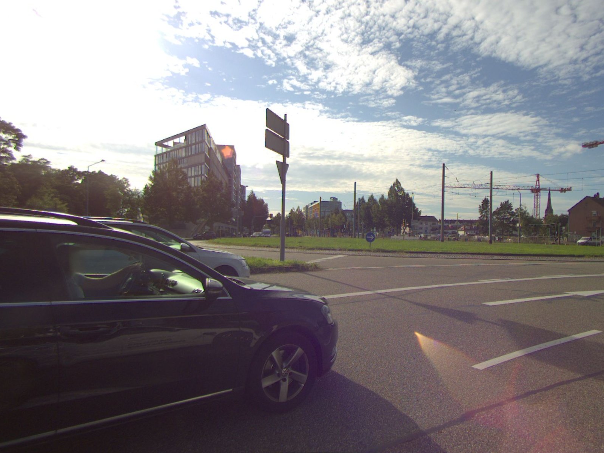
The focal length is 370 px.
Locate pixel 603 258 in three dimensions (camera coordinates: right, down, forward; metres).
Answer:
(14.94, 1.51, 17.68)

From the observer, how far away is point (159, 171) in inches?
2568

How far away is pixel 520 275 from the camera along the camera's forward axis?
443 inches

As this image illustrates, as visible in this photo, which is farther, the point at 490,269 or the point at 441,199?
the point at 441,199

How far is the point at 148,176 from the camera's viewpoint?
211 ft

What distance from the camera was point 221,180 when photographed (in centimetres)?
7111

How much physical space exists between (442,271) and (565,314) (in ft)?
17.8

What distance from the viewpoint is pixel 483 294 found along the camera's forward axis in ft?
26.7

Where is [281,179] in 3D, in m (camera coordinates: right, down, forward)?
(-0.69, -1.58, 12.95)

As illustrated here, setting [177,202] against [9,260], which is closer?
[9,260]

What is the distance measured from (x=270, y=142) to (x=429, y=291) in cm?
687

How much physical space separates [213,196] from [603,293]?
217 ft

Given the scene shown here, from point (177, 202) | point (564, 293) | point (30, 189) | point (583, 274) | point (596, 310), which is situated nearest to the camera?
point (596, 310)

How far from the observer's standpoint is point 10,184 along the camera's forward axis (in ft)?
166

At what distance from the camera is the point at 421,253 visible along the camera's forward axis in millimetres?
18629

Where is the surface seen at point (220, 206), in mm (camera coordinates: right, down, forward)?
(-14897, -3567, 69135)

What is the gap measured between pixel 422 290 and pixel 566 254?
51.1 ft

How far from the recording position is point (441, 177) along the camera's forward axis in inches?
1609

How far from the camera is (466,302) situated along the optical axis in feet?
24.2

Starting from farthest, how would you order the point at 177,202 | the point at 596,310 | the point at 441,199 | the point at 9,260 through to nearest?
1. the point at 177,202
2. the point at 441,199
3. the point at 596,310
4. the point at 9,260

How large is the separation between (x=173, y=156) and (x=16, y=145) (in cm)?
2096

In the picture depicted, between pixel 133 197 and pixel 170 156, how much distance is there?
10.5 metres

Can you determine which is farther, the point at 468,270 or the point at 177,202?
the point at 177,202
